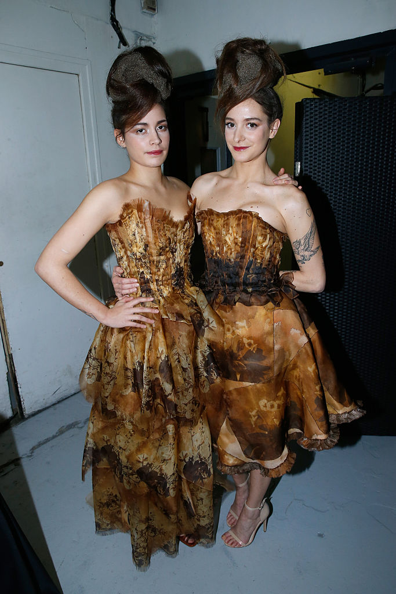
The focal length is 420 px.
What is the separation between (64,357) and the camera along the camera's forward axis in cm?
284

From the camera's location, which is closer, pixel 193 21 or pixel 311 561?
pixel 311 561

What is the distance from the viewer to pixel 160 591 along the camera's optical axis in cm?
153

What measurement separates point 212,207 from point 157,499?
1085 mm

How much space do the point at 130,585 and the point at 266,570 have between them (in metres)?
0.52

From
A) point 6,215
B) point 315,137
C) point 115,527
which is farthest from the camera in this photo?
point 6,215

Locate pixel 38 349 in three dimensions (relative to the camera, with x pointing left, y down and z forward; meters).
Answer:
(1.03, 0.34, 2.68)

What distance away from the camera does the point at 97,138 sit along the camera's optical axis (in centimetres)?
279

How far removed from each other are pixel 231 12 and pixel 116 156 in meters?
1.19

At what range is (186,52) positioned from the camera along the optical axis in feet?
9.82

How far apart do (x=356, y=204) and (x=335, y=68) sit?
3.22ft

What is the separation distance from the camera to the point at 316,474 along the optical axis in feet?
6.89

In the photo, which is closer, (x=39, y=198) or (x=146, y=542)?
(x=146, y=542)

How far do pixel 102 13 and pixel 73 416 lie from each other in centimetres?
263

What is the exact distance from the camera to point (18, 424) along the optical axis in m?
2.62

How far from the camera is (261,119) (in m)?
1.40

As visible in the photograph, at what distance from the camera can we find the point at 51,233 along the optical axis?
8.66 feet

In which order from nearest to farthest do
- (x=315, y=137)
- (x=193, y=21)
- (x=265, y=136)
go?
(x=265, y=136)
(x=315, y=137)
(x=193, y=21)

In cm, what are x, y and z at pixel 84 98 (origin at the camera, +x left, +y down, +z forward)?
(73, -128, 269)

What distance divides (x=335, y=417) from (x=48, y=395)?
77.4 inches

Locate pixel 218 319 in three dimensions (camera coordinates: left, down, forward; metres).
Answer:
(-0.07, 0.08, 1.48)

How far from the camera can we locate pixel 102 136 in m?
2.82

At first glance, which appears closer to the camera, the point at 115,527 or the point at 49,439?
the point at 115,527
